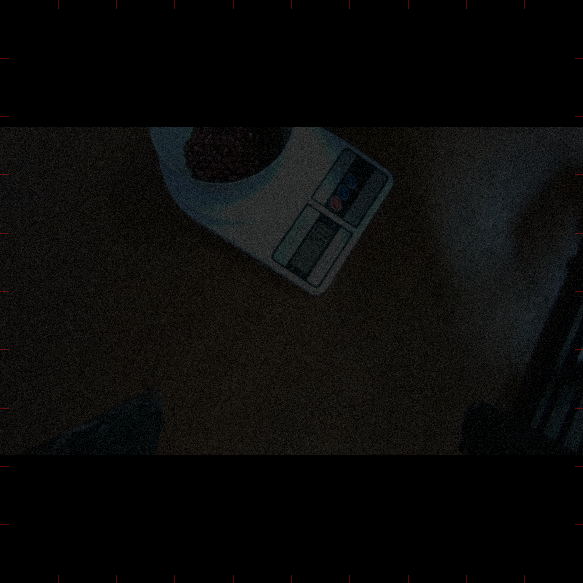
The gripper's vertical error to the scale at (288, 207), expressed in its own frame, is 0.6 inches up.
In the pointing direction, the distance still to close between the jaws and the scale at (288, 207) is 10.2 inches.
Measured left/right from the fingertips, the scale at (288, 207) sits 1.2 inches left.
